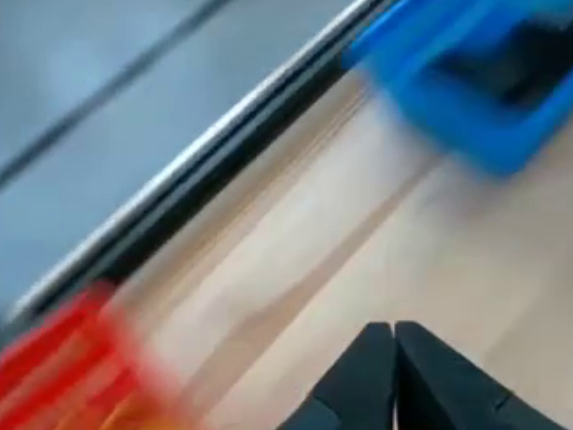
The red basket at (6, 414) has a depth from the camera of 26.8 cm.
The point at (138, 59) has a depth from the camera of 192.6 cm.
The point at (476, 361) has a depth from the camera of 25.5 cm.
